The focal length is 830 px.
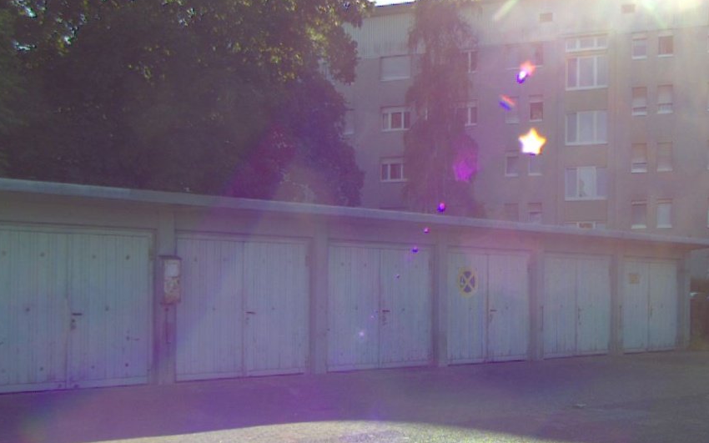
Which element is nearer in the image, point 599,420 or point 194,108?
point 599,420

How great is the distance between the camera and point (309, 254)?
567 inches

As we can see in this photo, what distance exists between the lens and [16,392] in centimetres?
1126

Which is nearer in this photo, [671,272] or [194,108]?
[671,272]

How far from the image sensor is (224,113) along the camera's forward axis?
31.9 m

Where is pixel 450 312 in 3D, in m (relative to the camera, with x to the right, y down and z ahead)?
(1.90, 1.73, 16.20)

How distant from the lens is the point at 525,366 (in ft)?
51.0

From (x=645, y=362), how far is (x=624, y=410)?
271 inches

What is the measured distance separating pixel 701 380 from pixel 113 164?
17701 mm

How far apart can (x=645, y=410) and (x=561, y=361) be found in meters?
6.45

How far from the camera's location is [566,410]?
9.95 metres

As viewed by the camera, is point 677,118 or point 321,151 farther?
point 677,118

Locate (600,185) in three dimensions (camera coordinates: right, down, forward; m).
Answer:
(12.21, -1.68, 40.88)

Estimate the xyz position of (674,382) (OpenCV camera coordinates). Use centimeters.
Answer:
(518, 250, 1305)

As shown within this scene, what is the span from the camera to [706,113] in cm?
3910

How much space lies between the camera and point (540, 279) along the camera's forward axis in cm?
1762

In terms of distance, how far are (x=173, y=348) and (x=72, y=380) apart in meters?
1.53

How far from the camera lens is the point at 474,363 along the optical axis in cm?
1599

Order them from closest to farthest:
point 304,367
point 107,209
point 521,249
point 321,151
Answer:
point 107,209
point 304,367
point 521,249
point 321,151

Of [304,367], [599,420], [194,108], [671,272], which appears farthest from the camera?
[194,108]

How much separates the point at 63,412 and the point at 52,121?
15.9 meters

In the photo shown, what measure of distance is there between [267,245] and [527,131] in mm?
30608

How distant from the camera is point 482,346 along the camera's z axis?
16.7 m
